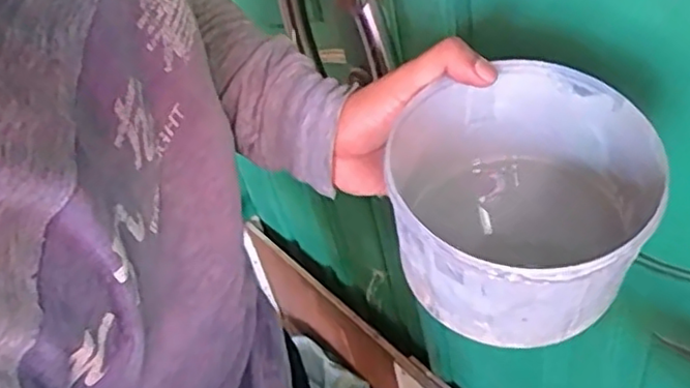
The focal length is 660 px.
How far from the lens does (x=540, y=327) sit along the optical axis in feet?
1.12

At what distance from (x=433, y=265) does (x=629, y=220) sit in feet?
0.41

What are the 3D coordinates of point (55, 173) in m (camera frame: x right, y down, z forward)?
(-0.098, -0.007, 0.230)

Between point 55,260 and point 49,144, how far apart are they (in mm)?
41

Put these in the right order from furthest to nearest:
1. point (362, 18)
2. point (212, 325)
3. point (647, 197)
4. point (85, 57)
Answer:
point (362, 18)
point (212, 325)
point (647, 197)
point (85, 57)

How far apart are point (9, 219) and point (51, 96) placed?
0.152ft

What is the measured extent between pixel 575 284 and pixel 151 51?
22.3cm

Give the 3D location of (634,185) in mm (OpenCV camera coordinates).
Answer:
(161, -5, 363)

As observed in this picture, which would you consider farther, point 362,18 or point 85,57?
point 362,18

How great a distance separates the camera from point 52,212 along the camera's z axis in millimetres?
233

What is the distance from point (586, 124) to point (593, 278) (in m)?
0.11

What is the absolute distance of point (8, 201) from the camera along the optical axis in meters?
0.22

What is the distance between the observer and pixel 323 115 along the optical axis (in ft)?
1.31

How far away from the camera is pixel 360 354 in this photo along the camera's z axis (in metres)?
1.26

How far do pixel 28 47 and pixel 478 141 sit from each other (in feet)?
0.87

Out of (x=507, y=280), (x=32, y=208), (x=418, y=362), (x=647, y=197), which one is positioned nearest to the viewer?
(x=32, y=208)

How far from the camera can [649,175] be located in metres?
0.34

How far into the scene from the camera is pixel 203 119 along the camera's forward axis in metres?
0.35

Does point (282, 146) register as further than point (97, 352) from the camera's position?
Yes

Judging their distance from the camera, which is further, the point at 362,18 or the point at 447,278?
the point at 362,18

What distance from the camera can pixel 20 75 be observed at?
0.753 feet

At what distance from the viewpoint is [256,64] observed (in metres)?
0.42

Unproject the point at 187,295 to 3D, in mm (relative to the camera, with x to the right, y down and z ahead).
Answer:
(-86, 55, 367)
